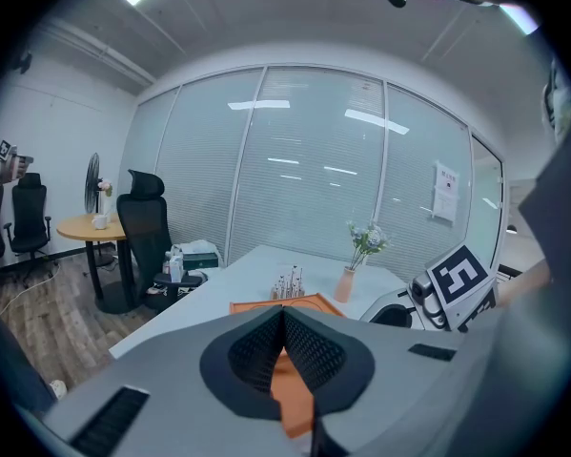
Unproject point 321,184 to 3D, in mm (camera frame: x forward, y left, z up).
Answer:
(1016, -265, 323)

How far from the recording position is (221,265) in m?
1.116

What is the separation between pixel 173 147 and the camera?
119.5 centimetres

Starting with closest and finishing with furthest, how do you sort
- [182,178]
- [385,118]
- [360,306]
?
[360,306]
[385,118]
[182,178]

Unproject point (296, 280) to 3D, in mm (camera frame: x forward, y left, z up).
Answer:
(441, -36, -168)

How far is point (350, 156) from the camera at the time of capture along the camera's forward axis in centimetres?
96.6

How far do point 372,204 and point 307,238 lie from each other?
55.2 cm

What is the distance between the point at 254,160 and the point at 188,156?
0.735 m

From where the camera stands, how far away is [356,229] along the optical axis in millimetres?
492

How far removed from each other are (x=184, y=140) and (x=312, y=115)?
1260 millimetres

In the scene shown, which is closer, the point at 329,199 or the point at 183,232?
the point at 329,199

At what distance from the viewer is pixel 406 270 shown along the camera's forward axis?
0.961 metres

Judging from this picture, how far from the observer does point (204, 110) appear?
3.633ft

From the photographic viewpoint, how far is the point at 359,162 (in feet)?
3.144

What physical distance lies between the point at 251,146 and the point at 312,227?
818 mm

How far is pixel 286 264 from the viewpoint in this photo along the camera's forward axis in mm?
438

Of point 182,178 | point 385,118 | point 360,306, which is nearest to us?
point 360,306

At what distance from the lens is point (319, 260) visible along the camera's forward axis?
0.944 meters

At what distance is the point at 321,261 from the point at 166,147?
1.956 m

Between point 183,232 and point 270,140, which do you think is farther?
point 183,232

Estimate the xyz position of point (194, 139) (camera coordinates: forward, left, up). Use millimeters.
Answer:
(1149, 885, 875)

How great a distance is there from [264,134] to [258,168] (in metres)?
0.299

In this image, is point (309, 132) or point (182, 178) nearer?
point (309, 132)
